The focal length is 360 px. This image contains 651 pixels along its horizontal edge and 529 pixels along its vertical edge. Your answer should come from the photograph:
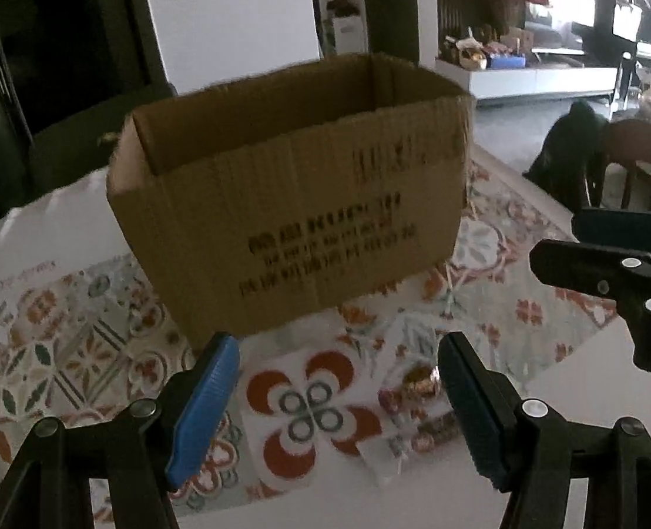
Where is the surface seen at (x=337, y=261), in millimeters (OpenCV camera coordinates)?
(8, -2, 248)

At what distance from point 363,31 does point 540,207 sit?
3372 millimetres

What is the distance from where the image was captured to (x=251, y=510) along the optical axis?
0.176 m

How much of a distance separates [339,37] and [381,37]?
436 millimetres

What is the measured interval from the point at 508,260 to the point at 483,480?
192 millimetres

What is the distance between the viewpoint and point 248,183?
0.182 m

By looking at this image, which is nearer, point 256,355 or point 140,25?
point 256,355

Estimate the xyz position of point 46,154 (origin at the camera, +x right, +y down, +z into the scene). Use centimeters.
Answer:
(-56.9, -21.2, 54.6)

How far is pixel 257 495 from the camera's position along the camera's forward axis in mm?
183

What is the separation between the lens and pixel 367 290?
11.23 inches

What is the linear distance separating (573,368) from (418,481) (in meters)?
0.137

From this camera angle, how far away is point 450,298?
0.273 meters

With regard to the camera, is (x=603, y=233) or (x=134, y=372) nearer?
(x=603, y=233)

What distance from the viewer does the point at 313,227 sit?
0.218 metres

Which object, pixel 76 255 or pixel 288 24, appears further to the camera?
pixel 288 24

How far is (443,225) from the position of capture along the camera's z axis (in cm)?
26.5

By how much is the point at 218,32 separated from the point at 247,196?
1.220 metres

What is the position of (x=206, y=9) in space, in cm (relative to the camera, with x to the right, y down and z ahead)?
(-42.7, -87.9, 98.2)

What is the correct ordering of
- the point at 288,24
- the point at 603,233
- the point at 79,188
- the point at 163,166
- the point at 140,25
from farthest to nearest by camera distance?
the point at 288,24 > the point at 140,25 > the point at 79,188 > the point at 163,166 > the point at 603,233

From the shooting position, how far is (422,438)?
0.196 metres

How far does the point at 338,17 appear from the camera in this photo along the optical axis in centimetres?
283.7

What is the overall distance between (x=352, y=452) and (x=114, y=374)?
19.9 cm

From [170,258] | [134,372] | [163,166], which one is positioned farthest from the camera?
[163,166]
